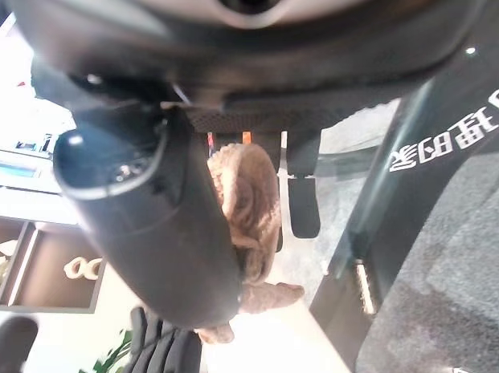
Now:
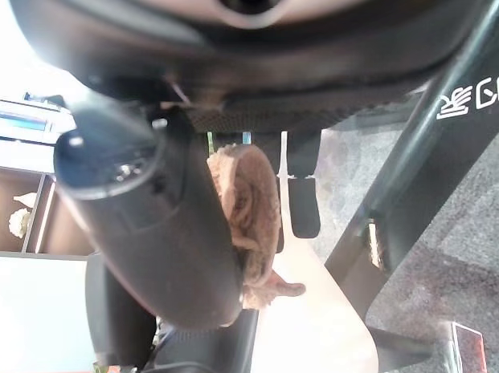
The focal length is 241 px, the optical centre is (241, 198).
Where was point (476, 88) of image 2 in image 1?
[421, 145]
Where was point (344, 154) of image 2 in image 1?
[324, 198]
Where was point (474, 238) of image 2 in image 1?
[453, 277]
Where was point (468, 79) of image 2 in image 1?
[413, 138]
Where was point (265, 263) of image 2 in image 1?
moved
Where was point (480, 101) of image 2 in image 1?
[424, 156]
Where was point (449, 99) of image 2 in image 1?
[399, 154]
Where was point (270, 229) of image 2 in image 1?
moved
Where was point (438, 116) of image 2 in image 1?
[393, 169]
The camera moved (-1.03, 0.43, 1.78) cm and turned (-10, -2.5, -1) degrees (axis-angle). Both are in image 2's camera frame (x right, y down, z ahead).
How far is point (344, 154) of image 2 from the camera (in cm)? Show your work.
Same point in image 1: (324, 198)
Lens distortion: small
With the camera's turn undone = (324, 198) rotated by (10, 2.5, 1) degrees = (338, 157)
Disparity in x = 338 - 344 = -6 px, too small to triangulate
Estimated depth: about 77.1 cm
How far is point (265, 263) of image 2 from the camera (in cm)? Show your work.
Same point in image 1: it moved, so can't triangulate
Estimated depth: about 9.8 cm
